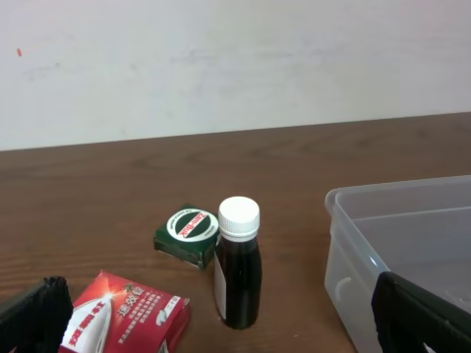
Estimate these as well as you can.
### For a robot that picked up the white cap at 239,217, which way would it carry it to reach the red box at 125,315, left or right in the frame?
[A] right
[B] left
[B]

### The red box at 125,315 needs to end up where the green box at 190,233 is; how far left/right, up/down and forward/back should it go by the camera's axes?
[A] right: 4.3 centimeters / down: 4.7 centimeters / forward: 9.4 centimeters
[B] right: 4.3 centimeters / up: 4.7 centimeters / forward: 9.4 centimeters
[C] left: 4.3 centimeters / down: 4.7 centimeters / forward: 9.4 centimeters
[D] left: 4.3 centimeters / up: 4.7 centimeters / forward: 9.4 centimeters
[B]

### Relative to the photo, should the white cap at 239,217 be pushed down or up so it arrives at the red box at 125,315?
[A] up
[B] down
[B]

### Does a forward translation of 20 centimeters carry the gripper's fingertips past the point level with the white cap at 239,217?
[A] No
[B] Yes
[B]

